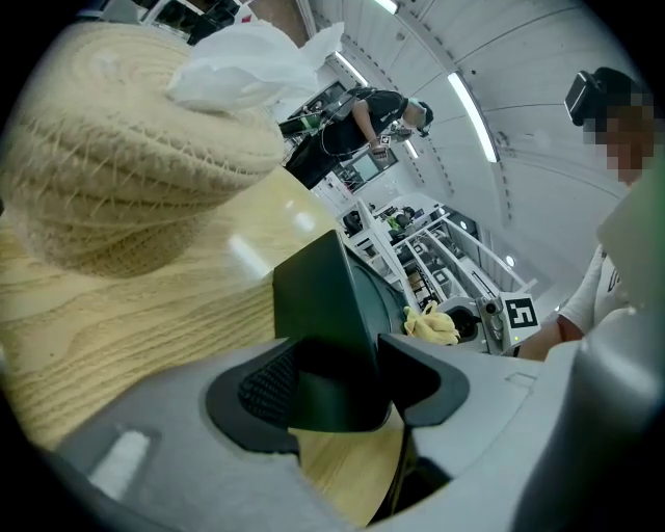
How far into the scene is point column 460, row 175, counting from the camera?
9.0 ft
How long would a straight line from point column 225, row 255 to point column 395, row 261 be?
4.3 ft
does point column 440, row 281 sit further than 5 ft away from the lens
Reply YES or NO.
YES
